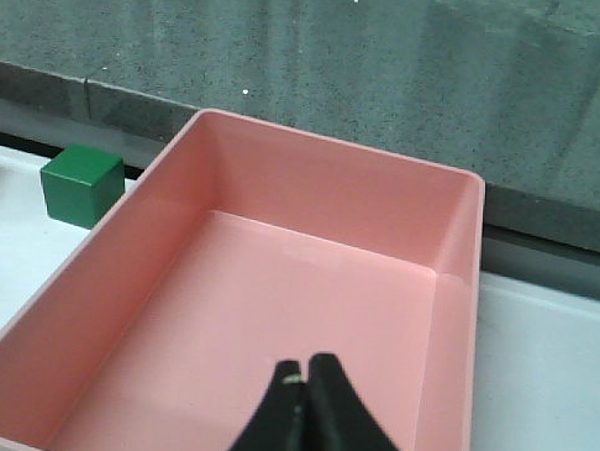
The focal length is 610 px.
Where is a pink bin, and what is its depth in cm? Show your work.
Location: (73, 328)
Edges: (10, 321), (475, 346)
Size in the image = √((475 - 10)² + (346 - 321)²) = 466 px
Actual size ≈ 25.4 cm
Depth = focal length · actual size / size in the image = 610 · 25.4 / 466 = 33.2 cm
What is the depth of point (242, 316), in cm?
46.3
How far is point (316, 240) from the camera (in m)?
0.547
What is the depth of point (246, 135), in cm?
50.4
